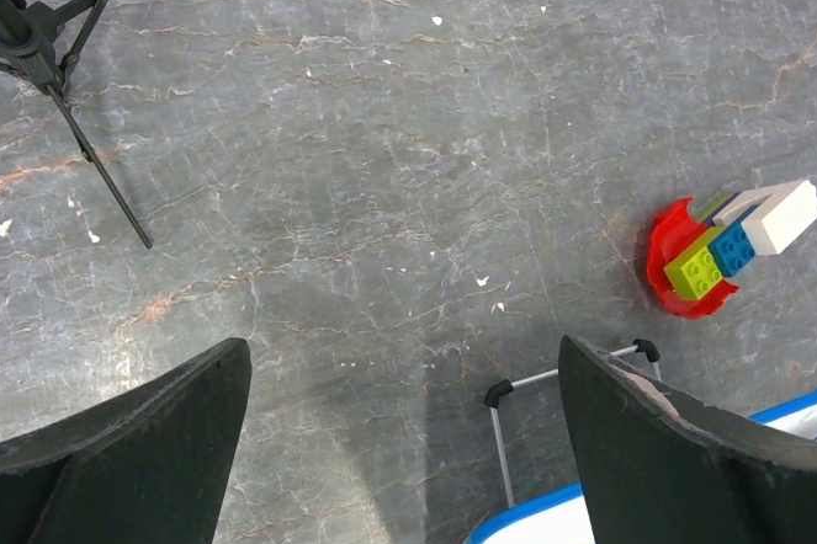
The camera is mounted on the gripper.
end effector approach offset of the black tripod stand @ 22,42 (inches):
6.8
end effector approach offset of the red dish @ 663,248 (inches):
8.6
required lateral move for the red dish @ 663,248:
right
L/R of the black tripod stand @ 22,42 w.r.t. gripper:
left
